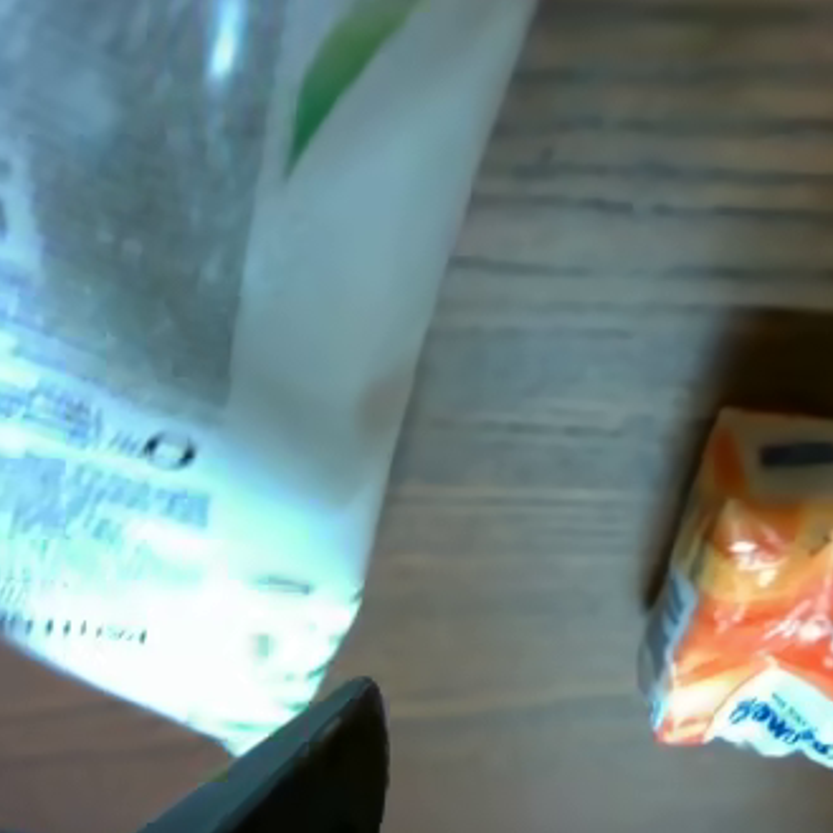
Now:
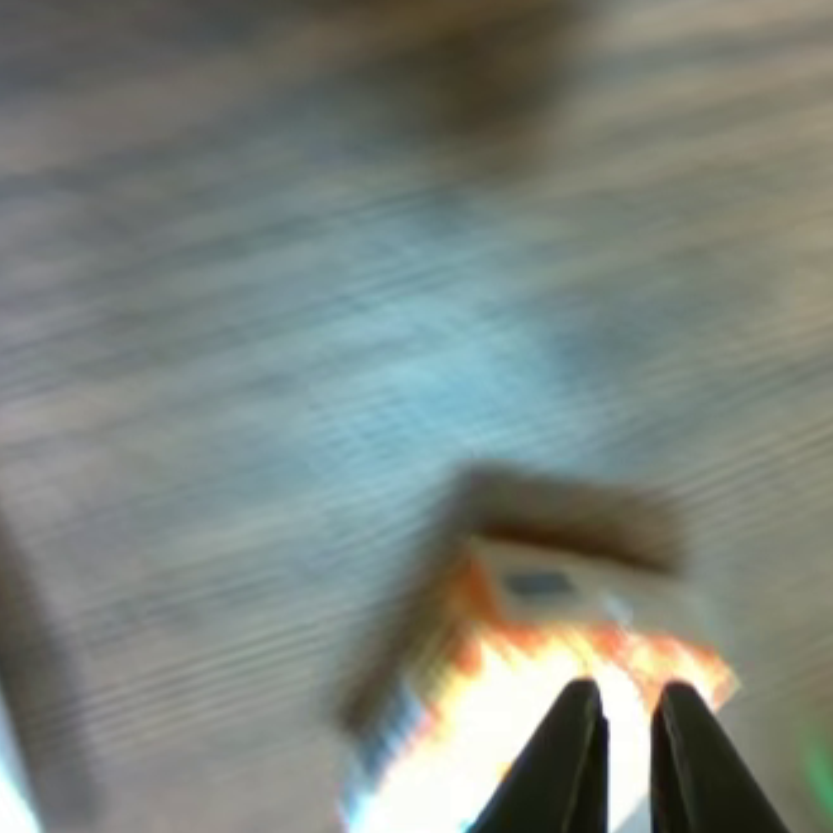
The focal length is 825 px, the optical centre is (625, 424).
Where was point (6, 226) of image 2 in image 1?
[631, 49]
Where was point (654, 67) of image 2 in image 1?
out of view
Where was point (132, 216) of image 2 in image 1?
[744, 75]
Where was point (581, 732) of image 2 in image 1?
on the gripper
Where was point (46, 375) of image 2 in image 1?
[566, 205]
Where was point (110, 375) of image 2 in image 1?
[618, 224]
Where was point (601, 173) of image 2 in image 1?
out of view
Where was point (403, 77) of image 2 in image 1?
out of view
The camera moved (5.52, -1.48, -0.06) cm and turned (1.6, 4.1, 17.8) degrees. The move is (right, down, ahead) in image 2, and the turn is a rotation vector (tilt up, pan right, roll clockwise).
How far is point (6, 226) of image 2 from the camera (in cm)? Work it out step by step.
Same point in image 1: (631, 49)
Lens distortion: too large to triangulate
Depth ≈ 9.8 cm
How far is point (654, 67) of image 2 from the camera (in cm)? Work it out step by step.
Same point in image 1: out of view, so can't triangulate
Depth ≈ 10.6 cm
